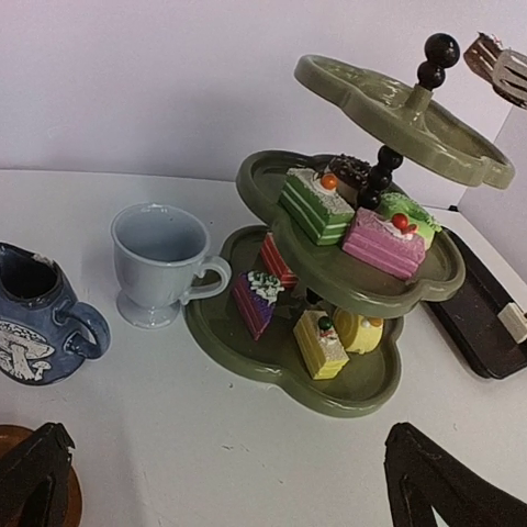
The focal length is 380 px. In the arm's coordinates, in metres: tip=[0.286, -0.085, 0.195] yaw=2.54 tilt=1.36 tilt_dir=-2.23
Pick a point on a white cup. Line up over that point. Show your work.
White cup: pixel (156, 264)
Where the gripper would land: below the picture
Offset right in the picture ≈ -0.034 m
Offset up in the picture ≈ 0.184 m
Picture right, in the arm's axes = (cos(yaw), sin(yaw)) = (cos(2.54), sin(2.54)) = (-0.824, 0.566)
Picture up, in the arm's axes = (-sin(yaw), cos(yaw)) = (-0.566, -0.824)
Move = offset right * picture right + offset up * picture up = -0.034 * (-0.824, 0.566) + 0.184 * (-0.566, -0.824) = (-0.076, -0.171) m
Target = tip + move = (0.286, -0.085) + (-0.076, -0.171) = (0.210, -0.256) m
Distance to move = sqrt((-0.076)^2 + (-0.171)^2) = 0.187 m
Lined up before moving (within 0.02 m)? 0.187 >= 0.02, so no
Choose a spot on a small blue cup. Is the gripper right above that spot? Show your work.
Small blue cup: pixel (32, 313)
Where the gripper would land: below the picture
Offset right in the picture ≈ -0.115 m
Offset up in the picture ≈ 0.126 m
Picture right, in the arm's axes = (cos(yaw), sin(yaw)) = (cos(2.54), sin(2.54)) = (-0.824, 0.566)
Picture up, in the arm's axes = (-sin(yaw), cos(yaw)) = (-0.566, -0.824)
Move = offset right * picture right + offset up * picture up = -0.115 * (-0.824, 0.566) + 0.126 * (-0.566, -0.824) = (0.023, -0.169) m
Target = tip + move = (0.286, -0.085) + (0.023, -0.169) = (0.309, -0.254) m
Distance to move = sqrt(0.023^2 + (-0.169)^2) = 0.171 m
Lined up (within 0.02 m)? 0.171 >= 0.02, so no
